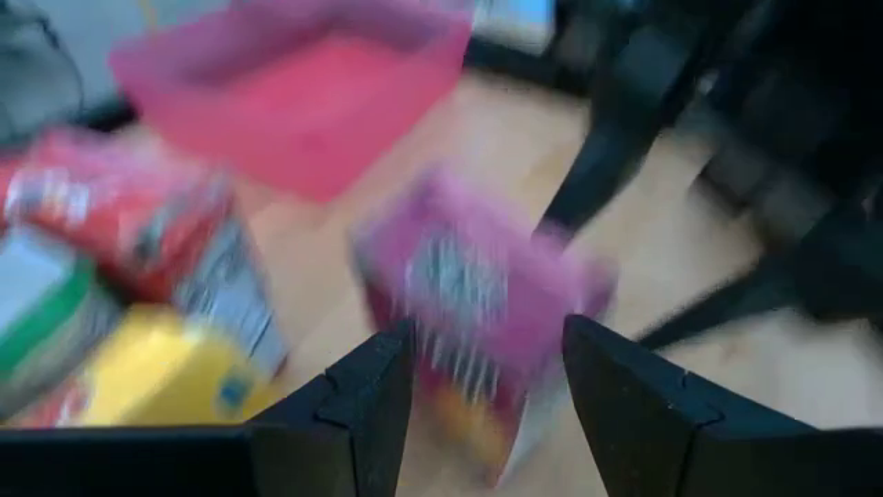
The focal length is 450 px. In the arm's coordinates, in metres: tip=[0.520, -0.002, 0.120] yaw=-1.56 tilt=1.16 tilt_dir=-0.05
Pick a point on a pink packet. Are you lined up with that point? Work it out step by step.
Pink packet: pixel (475, 298)
Going straight down, the gripper lands at: (478, 357)
Error right in the image ≈ -0.002 m
Error up in the image ≈ 0.015 m
Image right, in the arm's axes = (cos(yaw), sin(yaw)) = (cos(-1.56), sin(-1.56)) = (0.011, -1.000)
Image up, in the arm's axes = (-sin(yaw), cos(yaw)) = (1.000, 0.011)
Move = error right * image right + error up * image up = -0.002 * (0.011, -1.000) + 0.015 * (1.000, 0.011) = (0.015, 0.002) m
New position = tip + move = (0.520, -0.002) + (0.015, 0.002) = (0.535, 0.000) m
Distance to move = sqrt(0.015^2 + 0.002^2) = 0.015 m
Lined up (within 0.02 m)? 0.015 < 0.02, so yes
